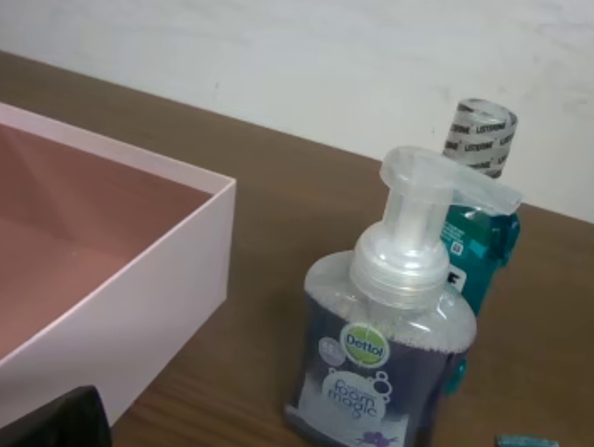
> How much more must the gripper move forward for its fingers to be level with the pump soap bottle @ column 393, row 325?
124 millimetres.
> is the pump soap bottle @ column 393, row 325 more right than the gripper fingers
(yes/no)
Yes.
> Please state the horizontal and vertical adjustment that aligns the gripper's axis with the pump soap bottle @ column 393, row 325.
Right by 10 millimetres; down by 70 millimetres.
